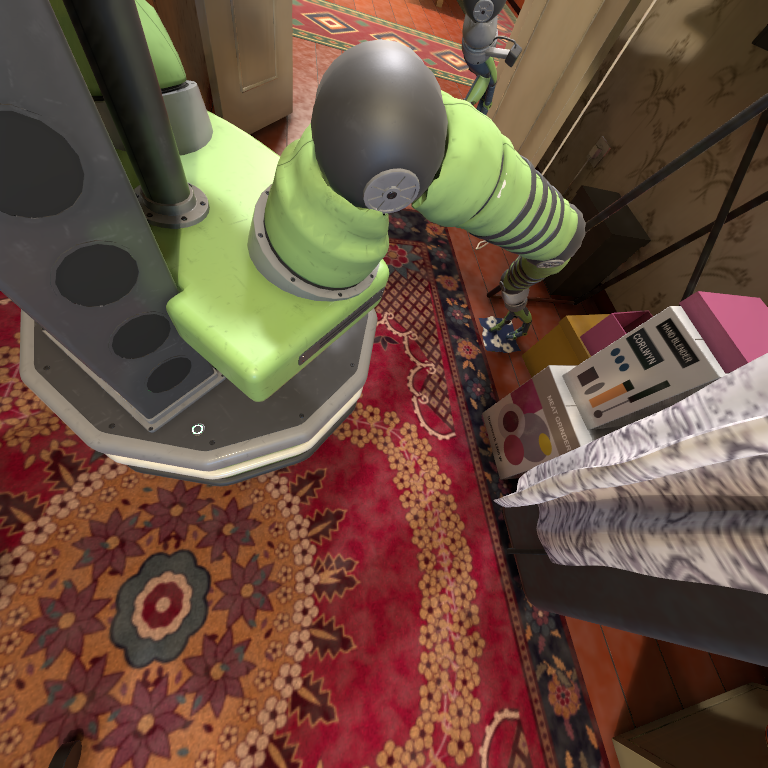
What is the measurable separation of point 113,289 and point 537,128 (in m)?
1.530

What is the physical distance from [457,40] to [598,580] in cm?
356.2

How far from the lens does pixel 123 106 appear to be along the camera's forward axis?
0.308 meters

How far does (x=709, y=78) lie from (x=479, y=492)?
4.821 feet

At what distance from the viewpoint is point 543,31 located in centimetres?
118.7

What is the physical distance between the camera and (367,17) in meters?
2.212

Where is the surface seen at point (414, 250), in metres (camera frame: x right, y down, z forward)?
(0.118, -0.518, 1.237)

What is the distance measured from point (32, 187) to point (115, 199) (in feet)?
0.167

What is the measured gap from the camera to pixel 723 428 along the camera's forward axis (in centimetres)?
29.9

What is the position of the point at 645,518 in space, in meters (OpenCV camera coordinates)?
(0.338, 0.174, 0.412)

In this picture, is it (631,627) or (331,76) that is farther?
(631,627)

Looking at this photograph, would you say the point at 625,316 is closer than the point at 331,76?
No

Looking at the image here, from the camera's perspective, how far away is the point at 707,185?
100.3cm

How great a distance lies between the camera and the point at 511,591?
2.517 feet

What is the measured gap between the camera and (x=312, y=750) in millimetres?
567

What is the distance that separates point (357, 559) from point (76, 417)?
1.909 ft

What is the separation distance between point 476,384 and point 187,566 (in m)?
0.868

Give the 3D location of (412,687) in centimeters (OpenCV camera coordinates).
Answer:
(5.7, 61.0, 64.0)

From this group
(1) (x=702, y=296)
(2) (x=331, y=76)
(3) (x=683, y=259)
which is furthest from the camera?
(3) (x=683, y=259)

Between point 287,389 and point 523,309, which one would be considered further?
point 523,309

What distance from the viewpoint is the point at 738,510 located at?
334 millimetres

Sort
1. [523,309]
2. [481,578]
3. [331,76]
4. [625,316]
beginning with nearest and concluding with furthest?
[331,76] → [481,578] → [625,316] → [523,309]

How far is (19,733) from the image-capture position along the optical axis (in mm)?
497
